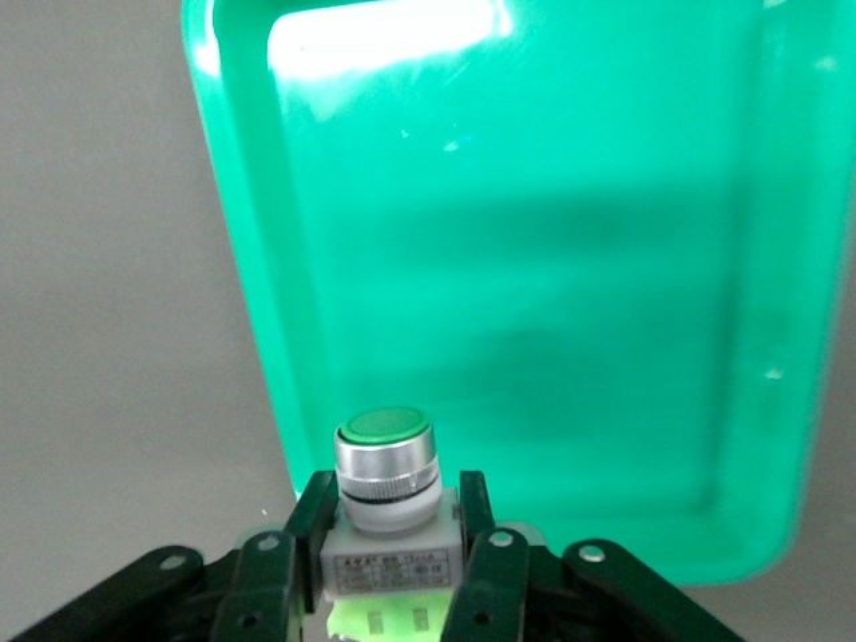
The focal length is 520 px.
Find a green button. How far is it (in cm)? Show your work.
Location: (381, 427)
Edges: (343, 426), (428, 426)
Span in pixels = 428 - 343 = 85 px
True span ≈ 2.3 cm
Depth = focal length · true span / span in pixels = 520 · 2.3 / 85 = 14.1 cm
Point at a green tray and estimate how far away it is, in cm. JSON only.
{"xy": [549, 224], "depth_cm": 24.5}
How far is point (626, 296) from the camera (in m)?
0.26
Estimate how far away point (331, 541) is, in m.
0.13
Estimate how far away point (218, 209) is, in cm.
25.7
